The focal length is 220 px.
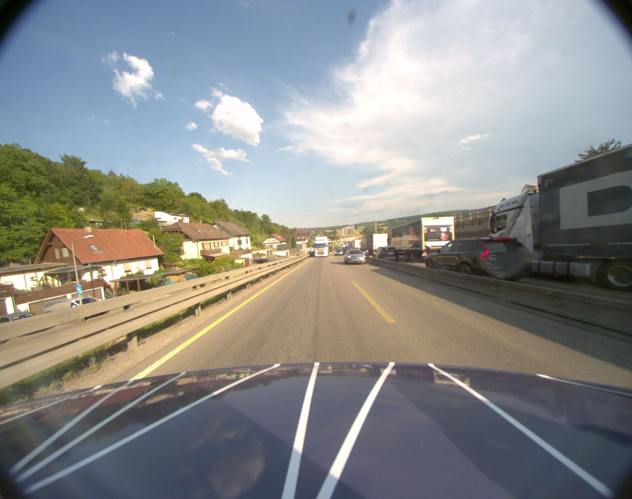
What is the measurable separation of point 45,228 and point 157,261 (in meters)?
13.1

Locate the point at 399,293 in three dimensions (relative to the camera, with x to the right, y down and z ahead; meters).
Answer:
(2.90, 1.46, 7.79)

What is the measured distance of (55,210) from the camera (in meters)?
32.7

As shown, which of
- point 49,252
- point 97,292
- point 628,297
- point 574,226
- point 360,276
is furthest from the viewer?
point 49,252

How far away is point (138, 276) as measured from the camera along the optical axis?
92.0 ft

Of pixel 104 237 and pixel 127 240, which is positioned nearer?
pixel 104 237

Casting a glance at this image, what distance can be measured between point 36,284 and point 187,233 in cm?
2018

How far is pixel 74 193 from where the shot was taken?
60861mm

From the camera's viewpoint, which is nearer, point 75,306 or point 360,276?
point 360,276

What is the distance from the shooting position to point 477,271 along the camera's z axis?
314 inches

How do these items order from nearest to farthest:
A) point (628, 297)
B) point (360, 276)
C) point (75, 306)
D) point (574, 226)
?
point (628, 297) < point (574, 226) < point (360, 276) < point (75, 306)

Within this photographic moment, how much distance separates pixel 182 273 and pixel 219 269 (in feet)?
21.3

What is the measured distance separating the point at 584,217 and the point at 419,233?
1182 centimetres

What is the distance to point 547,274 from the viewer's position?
832 cm

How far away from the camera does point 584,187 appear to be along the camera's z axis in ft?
23.1

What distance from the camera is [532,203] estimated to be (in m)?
9.03

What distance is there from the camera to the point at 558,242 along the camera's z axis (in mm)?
7856

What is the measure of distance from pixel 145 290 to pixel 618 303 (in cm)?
3900

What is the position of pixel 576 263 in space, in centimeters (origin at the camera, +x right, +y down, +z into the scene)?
(931, 42, 796)

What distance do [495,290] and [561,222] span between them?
4.56 m

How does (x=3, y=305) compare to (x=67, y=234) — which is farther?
(x=67, y=234)

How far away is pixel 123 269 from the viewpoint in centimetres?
3101

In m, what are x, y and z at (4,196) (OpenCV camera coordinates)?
(-39.12, -6.91, 27.72)
